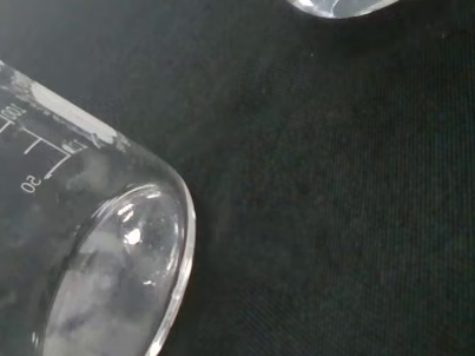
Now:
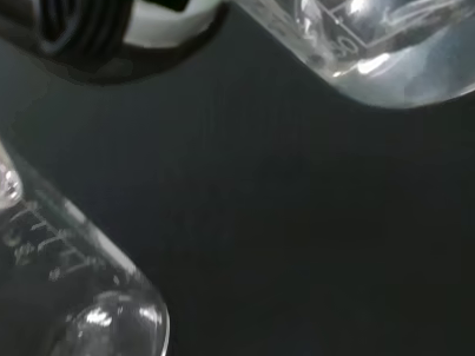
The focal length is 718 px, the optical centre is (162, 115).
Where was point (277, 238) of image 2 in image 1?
[337, 28]
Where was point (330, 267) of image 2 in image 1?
[433, 27]
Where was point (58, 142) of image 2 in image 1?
[66, 49]
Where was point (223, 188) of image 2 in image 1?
[251, 2]
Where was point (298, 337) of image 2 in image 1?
[397, 157]
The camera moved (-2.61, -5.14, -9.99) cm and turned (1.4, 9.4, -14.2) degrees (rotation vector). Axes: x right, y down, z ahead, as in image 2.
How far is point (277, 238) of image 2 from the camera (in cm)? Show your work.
Match in image 1: (337, 28)
Lens distortion: small
With the camera's turn undone = (337, 28) rotated by (-1.4, -9.4, 14.2) degrees = (230, 78)
Parallax in y = 78 - 238 = -160 px
Pixels from centre = 78 - 115 = -37 px
Depth = (focal length * move down - pixels from centre * move ahead) / parallax = (718 * (-5.14) - (-37) * (-9.99)) / (-160) = (-3690.52 - 369.63) / (-160) = -4060.15 / (-160) = 25.4 cm
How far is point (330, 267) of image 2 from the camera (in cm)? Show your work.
Match in image 1: (433, 27)
Lens distortion: small
With the camera's turn undone = (433, 27) rotated by (-1.4, -9.4, 14.2) degrees = (316, 100)
Parallax in y = 100 - 267 = -167 px
Pixels from centre = 100 - 115 = -15 px
Depth = (focal length * move down - pixels from centre * move ahead) / parallax = (718 * (-5.14) - (-15) * (-9.99)) / (-167) = (-3690.52 - 149.85) / (-167) = -3840.37 / (-167) = 23.0 cm
